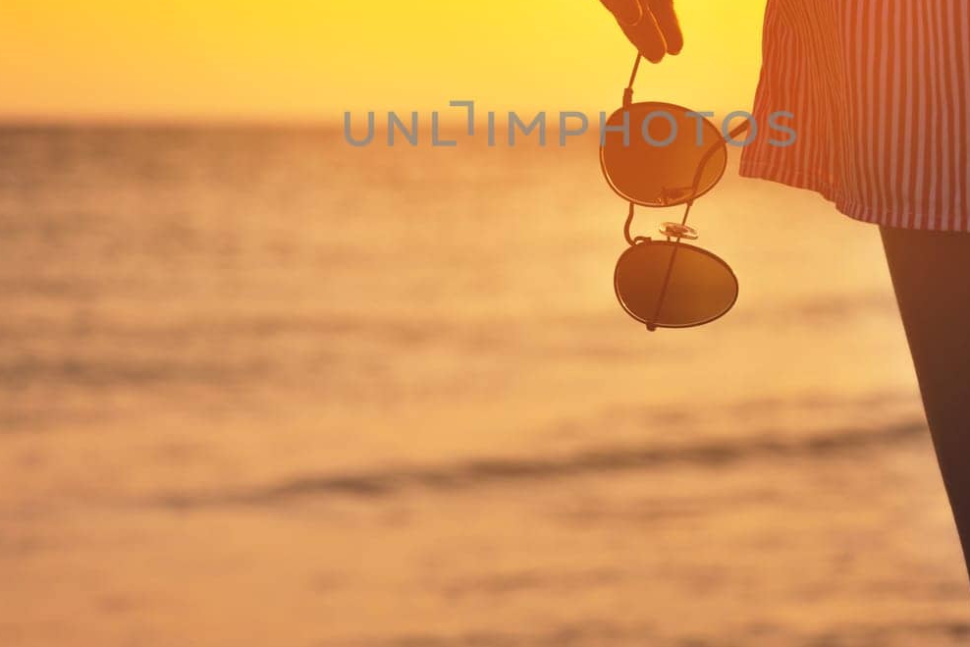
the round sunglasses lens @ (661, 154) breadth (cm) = 5.2
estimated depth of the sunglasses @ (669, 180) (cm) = 93.4
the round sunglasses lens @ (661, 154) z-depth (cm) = 93.5
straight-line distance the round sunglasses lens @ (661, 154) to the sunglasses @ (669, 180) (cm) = 1.1
